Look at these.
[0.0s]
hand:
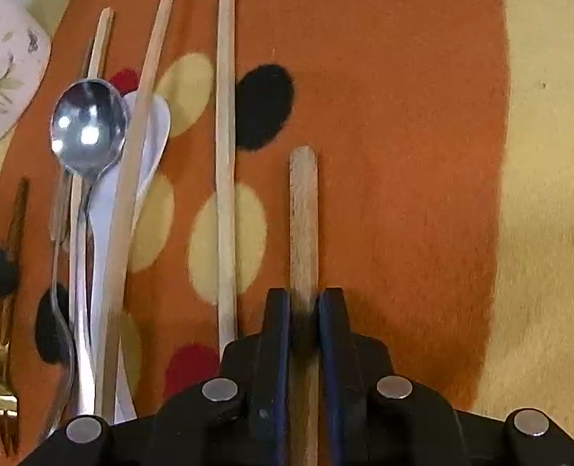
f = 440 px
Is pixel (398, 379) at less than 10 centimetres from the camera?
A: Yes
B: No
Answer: A
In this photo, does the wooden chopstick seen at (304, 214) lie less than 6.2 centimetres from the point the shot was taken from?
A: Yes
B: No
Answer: B
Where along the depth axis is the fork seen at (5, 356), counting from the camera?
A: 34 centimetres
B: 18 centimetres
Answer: B
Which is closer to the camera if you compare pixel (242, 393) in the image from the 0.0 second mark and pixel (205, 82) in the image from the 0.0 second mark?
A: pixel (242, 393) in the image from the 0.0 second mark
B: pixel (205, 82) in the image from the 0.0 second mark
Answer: A
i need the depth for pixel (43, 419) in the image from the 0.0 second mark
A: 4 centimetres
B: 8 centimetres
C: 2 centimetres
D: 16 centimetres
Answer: D
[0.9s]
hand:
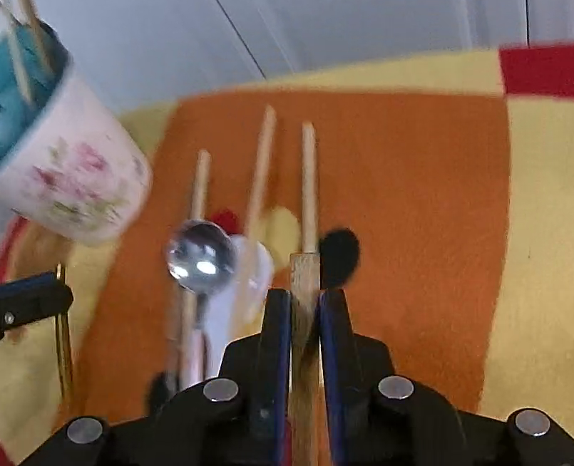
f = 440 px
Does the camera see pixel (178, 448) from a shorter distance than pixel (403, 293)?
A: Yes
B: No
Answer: A
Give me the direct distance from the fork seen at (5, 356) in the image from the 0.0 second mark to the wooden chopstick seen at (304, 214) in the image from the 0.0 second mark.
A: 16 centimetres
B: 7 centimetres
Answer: A
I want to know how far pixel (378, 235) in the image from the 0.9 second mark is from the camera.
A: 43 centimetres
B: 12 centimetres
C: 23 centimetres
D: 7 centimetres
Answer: C
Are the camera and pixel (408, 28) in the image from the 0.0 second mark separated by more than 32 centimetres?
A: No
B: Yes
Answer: A
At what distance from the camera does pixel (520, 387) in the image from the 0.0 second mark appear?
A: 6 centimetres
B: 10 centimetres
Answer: B
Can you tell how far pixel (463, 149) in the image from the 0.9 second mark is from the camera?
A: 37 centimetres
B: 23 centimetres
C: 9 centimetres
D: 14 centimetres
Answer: B
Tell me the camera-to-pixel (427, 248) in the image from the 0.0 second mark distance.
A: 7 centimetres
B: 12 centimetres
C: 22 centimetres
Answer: B
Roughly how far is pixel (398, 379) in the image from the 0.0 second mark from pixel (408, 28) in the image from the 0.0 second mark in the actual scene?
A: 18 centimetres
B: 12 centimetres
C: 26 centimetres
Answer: B
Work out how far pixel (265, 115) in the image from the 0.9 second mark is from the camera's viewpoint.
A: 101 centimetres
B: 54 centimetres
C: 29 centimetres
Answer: C
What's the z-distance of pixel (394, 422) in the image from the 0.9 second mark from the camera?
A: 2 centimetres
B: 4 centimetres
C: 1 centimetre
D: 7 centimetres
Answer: D
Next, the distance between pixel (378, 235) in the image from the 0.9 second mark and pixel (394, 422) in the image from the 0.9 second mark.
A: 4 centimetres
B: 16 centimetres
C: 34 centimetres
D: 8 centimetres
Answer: B
